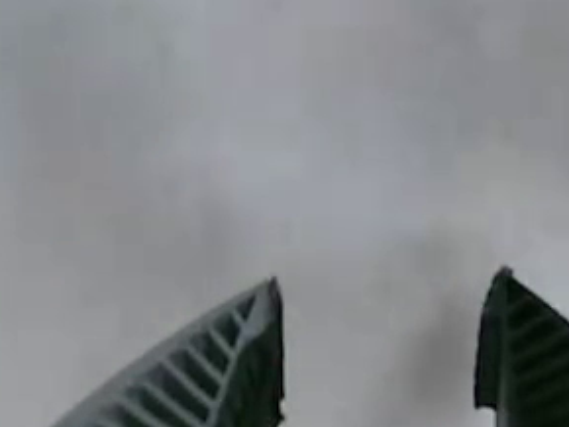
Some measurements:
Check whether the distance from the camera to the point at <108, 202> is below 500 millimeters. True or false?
True
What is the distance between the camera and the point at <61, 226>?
Approx. 199 millimeters
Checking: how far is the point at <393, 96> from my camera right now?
Approx. 170 millimeters
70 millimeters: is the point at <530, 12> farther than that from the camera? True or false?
True
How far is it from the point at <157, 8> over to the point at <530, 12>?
Approx. 79 millimeters
